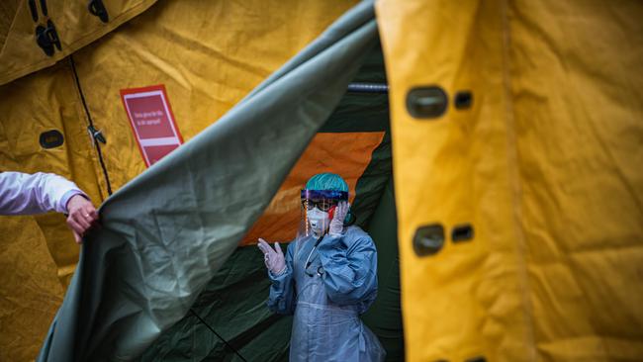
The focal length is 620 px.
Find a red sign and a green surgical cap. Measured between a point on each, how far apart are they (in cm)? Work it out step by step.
Red sign: pixel (151, 122), depth ≈ 264.3 cm
Green surgical cap: pixel (326, 182), depth ≈ 288.8 cm
Gap in the image plane ≈ 79.6 cm
Depth gap = 288.8 - 264.3 = 24.5 cm
Straight-line distance = √(gap in the image plane² + depth gap²) = √(79.6² + 24.5²) = 83.3 cm
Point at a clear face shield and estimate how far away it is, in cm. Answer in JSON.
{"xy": [319, 211], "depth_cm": 284.9}
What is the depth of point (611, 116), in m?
1.672
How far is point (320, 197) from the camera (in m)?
2.851
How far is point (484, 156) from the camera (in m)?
1.764
